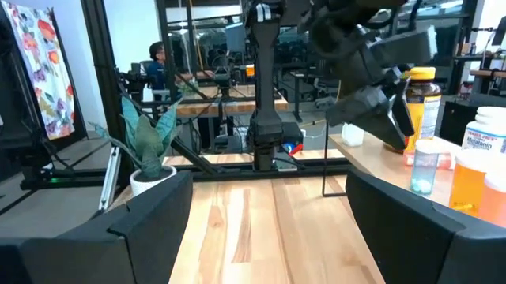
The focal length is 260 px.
How deep is the small white bottle located at (485, 129) relative to the fingertips, in the gripper's pointing direction? Tell me briefly.

Around 23.1 centimetres forward.

which way to nudge the arm for the small white bottle located at (485, 129), left or right
Tell me briefly.

Right for the small white bottle located at (485, 129).

